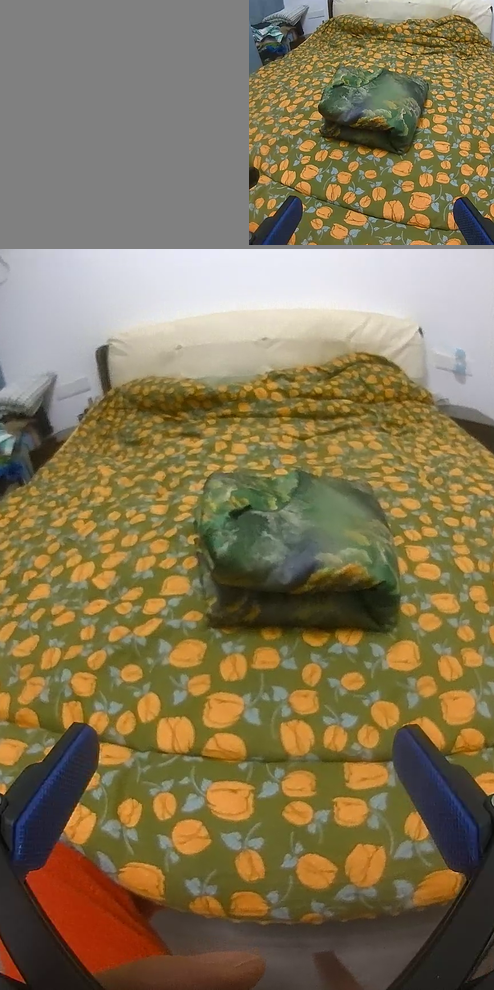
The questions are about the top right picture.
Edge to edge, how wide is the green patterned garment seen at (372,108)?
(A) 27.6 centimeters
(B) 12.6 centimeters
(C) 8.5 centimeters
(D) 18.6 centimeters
(A) 27.6 centimeters
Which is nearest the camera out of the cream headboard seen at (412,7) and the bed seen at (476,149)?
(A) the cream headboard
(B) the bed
(B) the bed
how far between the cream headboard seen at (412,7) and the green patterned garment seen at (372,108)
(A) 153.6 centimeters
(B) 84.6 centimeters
(A) 153.6 centimeters
